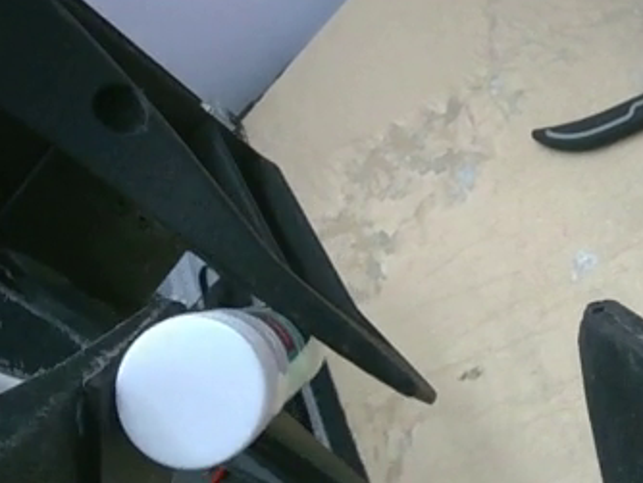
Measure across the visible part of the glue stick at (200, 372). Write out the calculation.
Real size ≈ 2.0 cm
Edge pixels: (153, 328), (262, 429)
Size in pixels = √((262 - 153)² + (429 - 328)²) = 149 px
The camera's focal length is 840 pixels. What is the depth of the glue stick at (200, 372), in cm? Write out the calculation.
Depth = focal length × real size / size in pixels = 840 × 2.0 / 149 = 11.3 cm
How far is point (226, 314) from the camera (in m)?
0.123
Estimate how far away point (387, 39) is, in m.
0.621
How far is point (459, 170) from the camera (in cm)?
52.7
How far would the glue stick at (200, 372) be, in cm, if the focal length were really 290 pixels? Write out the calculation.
Depth = focal length × real size / size in pixels = 290 × 2.0 / 149 = 3.9 cm
